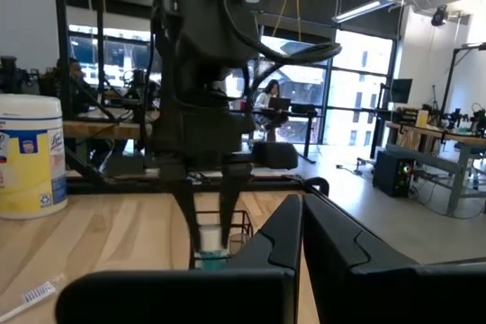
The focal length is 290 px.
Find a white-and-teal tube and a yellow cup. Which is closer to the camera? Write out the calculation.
White-and-teal tube: at (211, 248), depth ≈ 30.0 cm
Yellow cup: at (26, 158), depth ≈ 49.5 cm
Depths: 30.0 < 49.5
Closer to the camera: white-and-teal tube
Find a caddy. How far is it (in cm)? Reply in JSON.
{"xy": [240, 230], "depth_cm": 55.3}
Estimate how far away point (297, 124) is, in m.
4.759
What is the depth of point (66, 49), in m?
1.631
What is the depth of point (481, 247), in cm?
237.9
